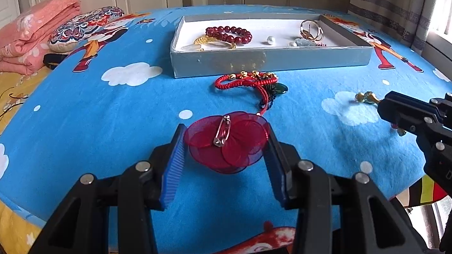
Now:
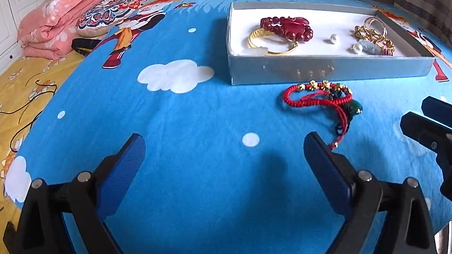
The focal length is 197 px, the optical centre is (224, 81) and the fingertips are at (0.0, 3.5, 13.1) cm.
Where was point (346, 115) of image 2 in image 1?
[268, 93]
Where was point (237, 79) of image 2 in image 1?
[179, 73]
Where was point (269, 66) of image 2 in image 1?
[202, 59]
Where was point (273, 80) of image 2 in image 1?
[209, 72]
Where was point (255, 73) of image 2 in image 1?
[194, 67]
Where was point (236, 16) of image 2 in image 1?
[185, 26]
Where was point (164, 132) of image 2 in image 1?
[118, 113]
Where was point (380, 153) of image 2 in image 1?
[305, 123]
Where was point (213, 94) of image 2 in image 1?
[160, 85]
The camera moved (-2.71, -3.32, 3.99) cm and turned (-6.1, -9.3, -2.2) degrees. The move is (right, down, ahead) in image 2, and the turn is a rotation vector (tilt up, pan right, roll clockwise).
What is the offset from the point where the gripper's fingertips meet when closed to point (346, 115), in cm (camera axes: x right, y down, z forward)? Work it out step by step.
Same point in image 1: (268, 93)
Lens distortion: too large to triangulate
Depth by eye: about 13.8 cm
Right of the camera: about 10.1 cm
Down from the camera: about 2.9 cm
From the fingertips = (right, down, depth) - fingertips = (10.1, 2.9, 13.8) - (0.0, 3.5, 13.1) = (10.1, -0.6, 0.7) cm
Between the fingers? no
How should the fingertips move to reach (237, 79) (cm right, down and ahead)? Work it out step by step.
Same point in image 1: (179, 73)
Lens distortion: small
With the camera's turn undone = (179, 73) rotated by (6.1, 9.3, 2.2) degrees = (212, 51)
Disparity in y = 51 - 79 = -28 px
Pixels from centre = 51 - 81 = -30 px
Depth = (focal length * move down - pixels from centre * move ahead) / disparity = (197 * (-3.32) - (-30) * 3.99) / (-28) = (-654.04 - (-119.7)) / (-28) = -534.34 / (-28) = 19.1 cm
Right of the camera = (x - centre x) * depth / focal length = (237 - 224) * 19.1 / 197 = 1.3 cm
Down from the camera = (y - centre y) * depth / focal length = (79 - 81) * 19.1 / 197 = -0.2 cm
From the fingertips = (right, down, depth) - fingertips = (1.3, -0.2, 19.1) - (0.0, 3.5, 13.1) = (1.3, -3.7, 6.0) cm
Between the fingers? no
